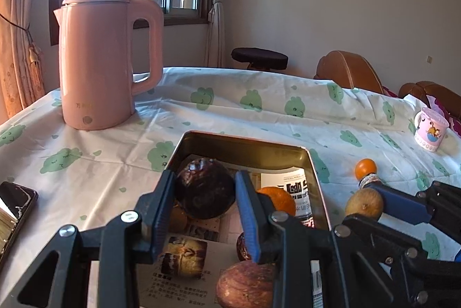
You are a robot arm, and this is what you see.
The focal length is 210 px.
<question>Judging by the image, how wide do you think the dark round fruit at (206, 191) is?
a: 3.4 centimeters
b: 6.5 centimeters
c: 1.7 centimeters
d: 12.6 centimeters</question>
<answer>a</answer>
<question>How do the kettle at (97, 86) and the dark round fruit at (206, 191) compare, which is closer to the camera?
a: the dark round fruit
b: the kettle</question>
<answer>a</answer>
<question>How much is the distance from the dark round fruit at (206, 191) to the kiwi at (366, 202)?
a: 5.6 centimeters
b: 9.5 centimeters</question>
<answer>b</answer>
